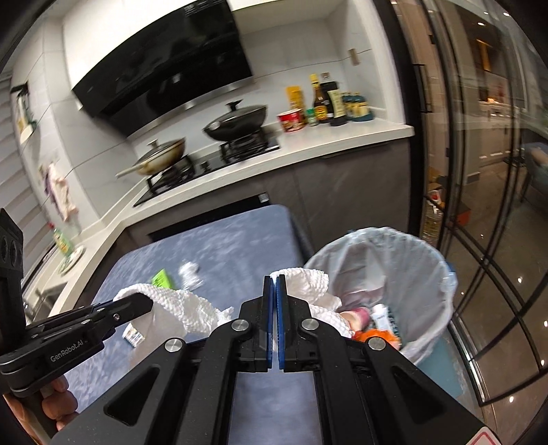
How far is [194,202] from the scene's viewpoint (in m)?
0.802

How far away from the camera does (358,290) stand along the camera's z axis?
441 millimetres

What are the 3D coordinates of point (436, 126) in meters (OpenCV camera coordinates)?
(0.652, -0.397, 0.608)

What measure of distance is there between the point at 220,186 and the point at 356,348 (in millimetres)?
754

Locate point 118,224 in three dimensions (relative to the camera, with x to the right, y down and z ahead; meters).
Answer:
(-0.699, 0.004, 0.773)

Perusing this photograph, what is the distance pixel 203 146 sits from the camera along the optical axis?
1225 millimetres

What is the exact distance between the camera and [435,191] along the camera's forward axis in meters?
0.772

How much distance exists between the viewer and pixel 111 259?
2.264ft

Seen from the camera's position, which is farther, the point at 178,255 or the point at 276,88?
the point at 276,88

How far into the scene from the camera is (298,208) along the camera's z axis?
84.8 cm

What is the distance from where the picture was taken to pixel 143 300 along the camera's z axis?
0.141 metres

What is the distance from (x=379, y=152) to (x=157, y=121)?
4.012 feet

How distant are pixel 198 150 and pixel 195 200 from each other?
0.594m

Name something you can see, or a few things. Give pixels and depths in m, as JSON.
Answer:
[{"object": "pale translucent bag", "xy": [428, 274], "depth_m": 0.284}]

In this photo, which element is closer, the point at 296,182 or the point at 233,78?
the point at 296,182

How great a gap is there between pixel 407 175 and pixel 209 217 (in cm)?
86.4

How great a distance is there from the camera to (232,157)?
90.2cm

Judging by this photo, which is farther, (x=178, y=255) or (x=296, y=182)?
(x=296, y=182)
